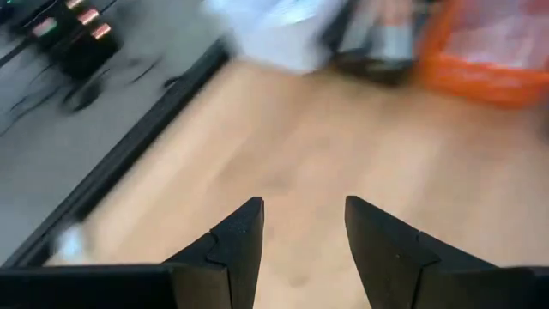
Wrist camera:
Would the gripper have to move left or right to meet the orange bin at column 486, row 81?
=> Right
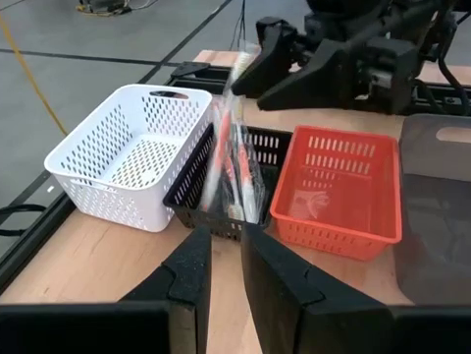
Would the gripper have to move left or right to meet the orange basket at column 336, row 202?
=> Right
